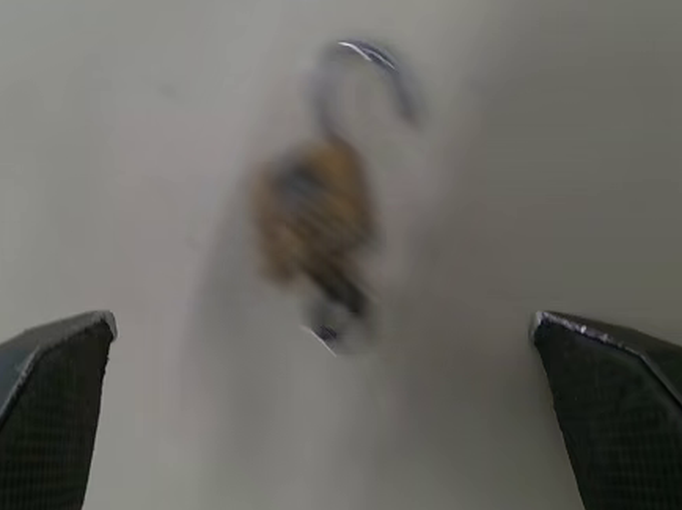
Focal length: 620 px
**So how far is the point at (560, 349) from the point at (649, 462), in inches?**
Close to 0.9 inches.

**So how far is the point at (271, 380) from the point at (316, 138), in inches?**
Close to 1.8 inches.

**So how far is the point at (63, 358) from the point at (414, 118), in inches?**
Close to 2.8 inches.

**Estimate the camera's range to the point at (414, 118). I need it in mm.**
It's 112 millimeters away.

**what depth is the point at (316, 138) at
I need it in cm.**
Somewhere near 11.6 centimeters.

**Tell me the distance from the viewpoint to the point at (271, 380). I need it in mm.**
It's roughly 112 millimeters from the lens.

